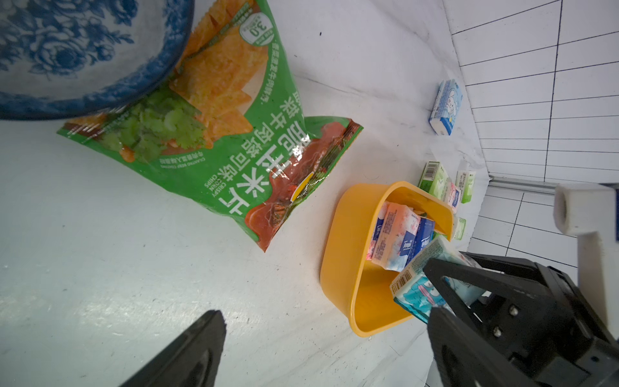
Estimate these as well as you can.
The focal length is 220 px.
For the fingertips to be even with the teal-and-white packet near (418, 281), the arm must advance 7 centimeters.
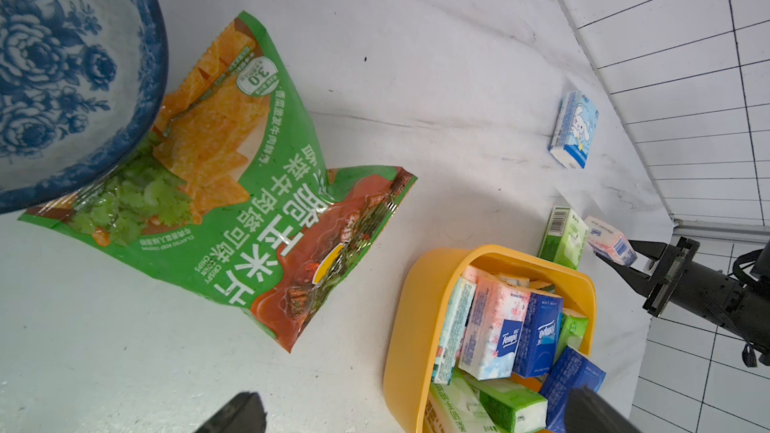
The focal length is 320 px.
For the fingertips to be even with the blue-flowered dish near (30, 71), the arm must advance 9 centimeters.
